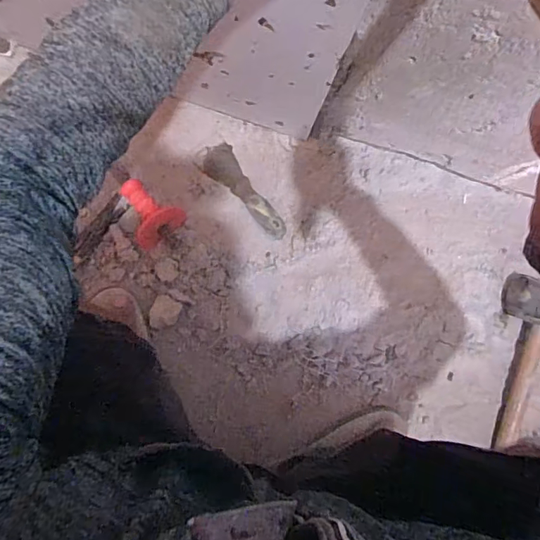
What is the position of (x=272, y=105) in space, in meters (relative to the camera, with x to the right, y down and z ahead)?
(0.004, -0.241, 0.723)

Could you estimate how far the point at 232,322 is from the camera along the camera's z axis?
762 millimetres

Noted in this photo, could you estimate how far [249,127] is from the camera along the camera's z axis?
2.606ft

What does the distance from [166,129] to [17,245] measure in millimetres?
559

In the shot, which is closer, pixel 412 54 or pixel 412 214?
pixel 412 54

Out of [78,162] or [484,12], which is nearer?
[78,162]

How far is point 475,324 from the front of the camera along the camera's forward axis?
802 mm

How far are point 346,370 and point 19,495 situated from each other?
2.049 feet

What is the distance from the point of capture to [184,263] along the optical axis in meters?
0.751

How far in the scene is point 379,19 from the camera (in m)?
0.474

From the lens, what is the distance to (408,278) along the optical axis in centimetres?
80.7

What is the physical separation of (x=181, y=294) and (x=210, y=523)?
0.544 m

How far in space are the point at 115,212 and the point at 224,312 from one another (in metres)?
0.228

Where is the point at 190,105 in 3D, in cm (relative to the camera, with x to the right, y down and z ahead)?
(-12.8, -26.3, 78.8)

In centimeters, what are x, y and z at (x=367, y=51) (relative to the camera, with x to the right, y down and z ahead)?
(10.5, -23.4, 53.0)

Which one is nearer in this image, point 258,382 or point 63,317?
point 63,317

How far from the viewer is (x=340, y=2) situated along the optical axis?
438 millimetres

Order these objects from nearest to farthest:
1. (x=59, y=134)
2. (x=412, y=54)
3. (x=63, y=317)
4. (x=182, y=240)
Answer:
(x=63, y=317) → (x=59, y=134) → (x=412, y=54) → (x=182, y=240)

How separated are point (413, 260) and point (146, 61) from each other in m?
0.595

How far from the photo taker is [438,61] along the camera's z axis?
1.671 feet

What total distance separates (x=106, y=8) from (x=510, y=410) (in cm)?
77.0

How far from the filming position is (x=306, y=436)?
782mm

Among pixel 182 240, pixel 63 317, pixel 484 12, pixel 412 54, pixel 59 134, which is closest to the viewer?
pixel 63 317
